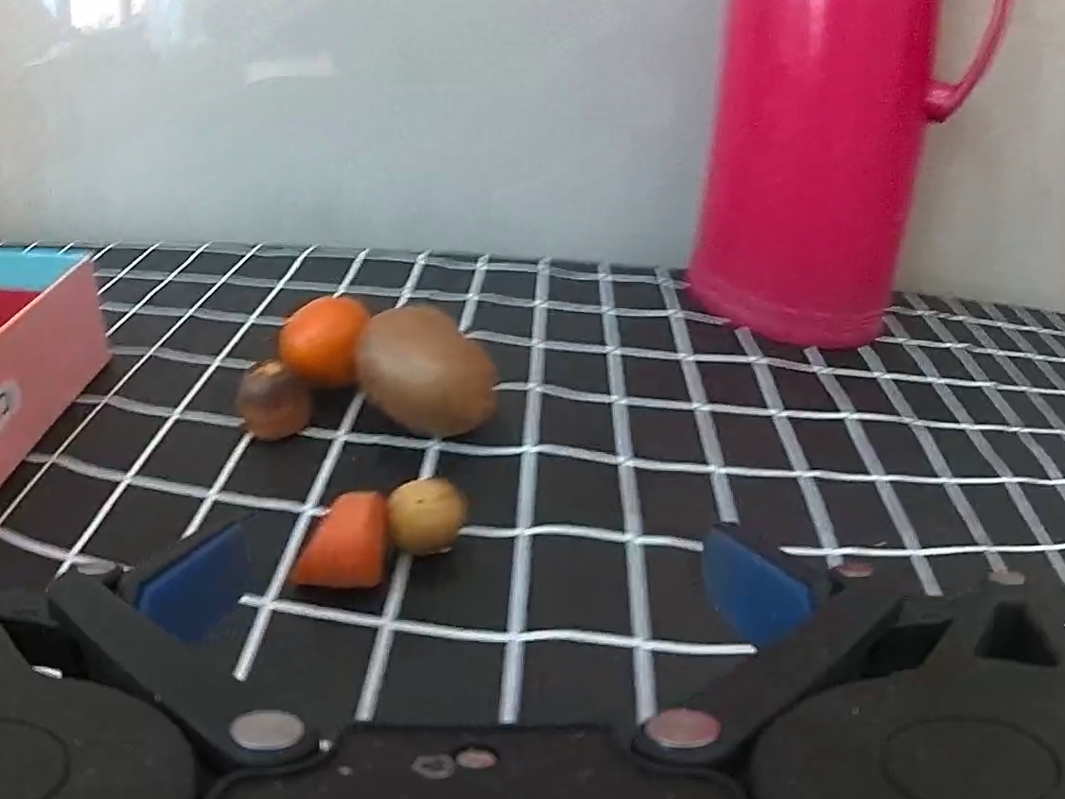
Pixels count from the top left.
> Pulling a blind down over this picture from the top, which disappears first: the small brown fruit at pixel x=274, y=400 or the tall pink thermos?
the tall pink thermos
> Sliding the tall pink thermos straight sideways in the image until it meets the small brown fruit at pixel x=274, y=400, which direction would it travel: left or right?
left
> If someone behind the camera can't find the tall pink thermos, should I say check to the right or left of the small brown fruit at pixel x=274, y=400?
right
